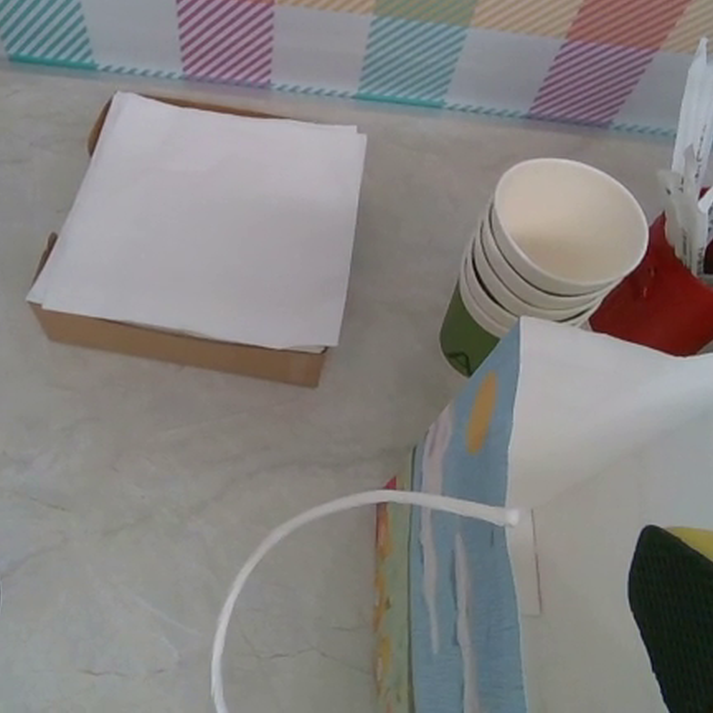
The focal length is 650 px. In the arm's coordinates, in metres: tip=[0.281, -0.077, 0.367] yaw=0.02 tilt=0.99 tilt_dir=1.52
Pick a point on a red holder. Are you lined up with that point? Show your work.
Red holder: pixel (664, 309)
Going straight down, the gripper lands at: (245, 668)
Gap right in the picture ~ 0.280 m
Gap up in the picture ~ 0.219 m
Picture right, in the arm's axes = (cos(yaw), sin(yaw)) = (cos(0.02), sin(0.02)) = (1.000, 0.020)
Picture up, in the arm's axes = (-sin(yaw), cos(yaw)) = (-0.020, 1.000)
Move = gap right * picture right + gap up * picture up = 0.280 * (1.000, 0.020) + 0.219 * (-0.020, 1.000) = (0.276, 0.225) m
Goal = tip + move = (0.281, -0.077) + (0.276, 0.225) = (0.557, 0.148) m
Length of the move = sqrt(0.276**2 + 0.225**2) = 0.356 m
Lined up (within 0.02 m)? 0.356 >= 0.02, so no
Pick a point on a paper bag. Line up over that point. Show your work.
Paper bag: pixel (608, 436)
Going straight down, the gripper lands at: (245, 668)
Gap right in the picture ~ 0.118 m
Gap up in the picture ~ 0.063 m
Picture right, in the arm's axes = (cos(yaw), sin(yaw)) = (cos(0.02), sin(0.02)) = (1.000, 0.020)
Picture up, in the arm's axes = (-sin(yaw), cos(yaw)) = (-0.020, 1.000)
Move = gap right * picture right + gap up * picture up = 0.118 * (1.000, 0.020) + 0.063 * (-0.020, 1.000) = (0.117, 0.065) m
Goal = tip + move = (0.281, -0.077) + (0.117, 0.065) = (0.398, -0.012) m
Length of the move = sqrt(0.117**2 + 0.065**2) = 0.134 m
Lined up before the move (within 0.02 m)? 0.134 >= 0.02, so no
